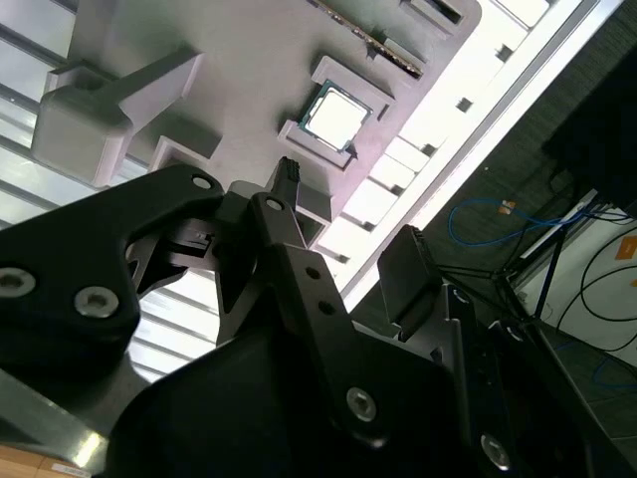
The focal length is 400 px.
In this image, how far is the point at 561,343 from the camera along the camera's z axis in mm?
1597

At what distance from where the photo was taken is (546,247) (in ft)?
3.998

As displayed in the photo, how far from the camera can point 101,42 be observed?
0.252 metres

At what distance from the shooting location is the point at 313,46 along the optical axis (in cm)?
25.3

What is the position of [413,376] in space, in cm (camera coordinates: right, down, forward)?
(2.1, 3.0, 8.5)

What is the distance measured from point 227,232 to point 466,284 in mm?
1353

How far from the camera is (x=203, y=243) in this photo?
10.6 cm

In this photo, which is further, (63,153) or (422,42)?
(422,42)

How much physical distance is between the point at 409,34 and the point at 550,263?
1.100 metres

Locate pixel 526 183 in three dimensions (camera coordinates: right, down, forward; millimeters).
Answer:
(666, -170, 1249)

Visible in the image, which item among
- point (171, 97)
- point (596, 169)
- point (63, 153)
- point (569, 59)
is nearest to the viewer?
point (63, 153)

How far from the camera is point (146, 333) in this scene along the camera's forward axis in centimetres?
40.7

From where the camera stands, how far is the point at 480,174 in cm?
123.6

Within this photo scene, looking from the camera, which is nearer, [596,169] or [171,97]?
[171,97]

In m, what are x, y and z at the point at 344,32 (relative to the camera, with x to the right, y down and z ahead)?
(0.017, -0.130, 0.249)

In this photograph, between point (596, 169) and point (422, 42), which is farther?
point (596, 169)

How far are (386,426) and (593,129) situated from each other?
4.268 ft

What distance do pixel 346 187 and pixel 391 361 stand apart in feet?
0.765

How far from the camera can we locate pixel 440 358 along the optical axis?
0.096m

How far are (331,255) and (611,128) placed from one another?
106.4 cm

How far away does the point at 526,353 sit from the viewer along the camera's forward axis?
107mm

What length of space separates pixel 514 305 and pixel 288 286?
4.139 ft

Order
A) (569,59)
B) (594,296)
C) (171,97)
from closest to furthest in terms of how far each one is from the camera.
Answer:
(171,97) → (569,59) → (594,296)
